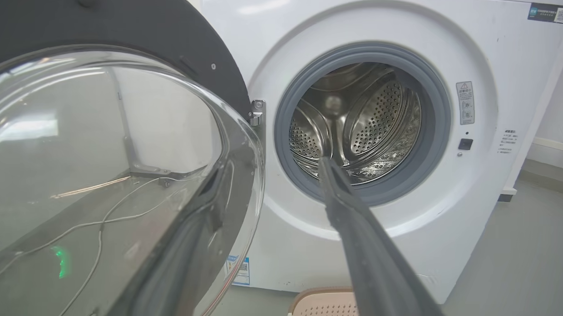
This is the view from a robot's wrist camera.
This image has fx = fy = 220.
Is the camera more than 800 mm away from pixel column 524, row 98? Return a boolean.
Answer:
False
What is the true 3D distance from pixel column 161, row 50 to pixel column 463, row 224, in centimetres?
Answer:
Approx. 64.4 cm
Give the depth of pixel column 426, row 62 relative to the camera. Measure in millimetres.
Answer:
Approx. 383 mm
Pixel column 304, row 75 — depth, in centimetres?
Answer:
Approx. 41.2 cm
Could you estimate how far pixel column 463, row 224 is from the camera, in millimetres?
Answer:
Approx. 487 mm
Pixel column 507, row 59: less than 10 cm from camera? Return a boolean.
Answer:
False
